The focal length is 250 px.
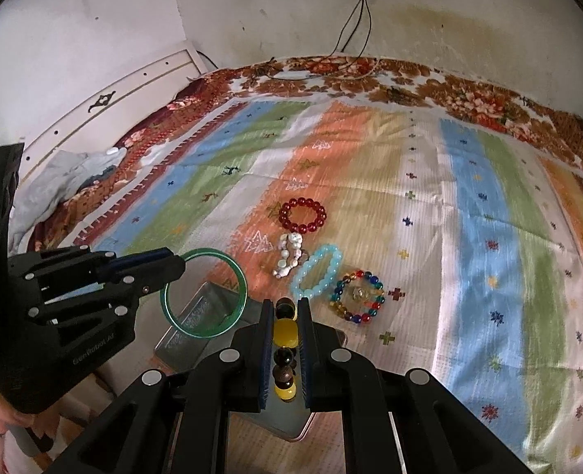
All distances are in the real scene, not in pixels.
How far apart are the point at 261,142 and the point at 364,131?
239 millimetres

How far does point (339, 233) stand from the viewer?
1.101ft

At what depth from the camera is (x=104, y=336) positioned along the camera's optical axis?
8.1 centimetres

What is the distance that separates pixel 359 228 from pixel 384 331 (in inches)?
5.89

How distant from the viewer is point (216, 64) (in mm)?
1073

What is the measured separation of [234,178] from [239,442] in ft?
1.382

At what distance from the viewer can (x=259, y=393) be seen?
0.212 ft

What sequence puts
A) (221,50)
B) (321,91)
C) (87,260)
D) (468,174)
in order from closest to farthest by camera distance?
(87,260)
(468,174)
(321,91)
(221,50)

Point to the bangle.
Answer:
(204,293)

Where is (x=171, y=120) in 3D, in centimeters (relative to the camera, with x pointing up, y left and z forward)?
(42.8, 43.2, 77.0)

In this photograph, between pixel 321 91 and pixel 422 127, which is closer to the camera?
pixel 422 127

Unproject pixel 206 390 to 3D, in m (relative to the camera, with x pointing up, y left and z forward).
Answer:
(-0.043, 0.024, 0.059)

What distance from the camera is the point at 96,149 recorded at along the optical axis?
70.6 centimetres

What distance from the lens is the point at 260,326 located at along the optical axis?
96 mm

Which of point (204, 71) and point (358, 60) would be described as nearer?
point (358, 60)

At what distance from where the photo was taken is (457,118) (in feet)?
1.834

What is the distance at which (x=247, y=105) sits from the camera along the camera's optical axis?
0.744m

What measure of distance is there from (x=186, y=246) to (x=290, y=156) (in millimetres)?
269
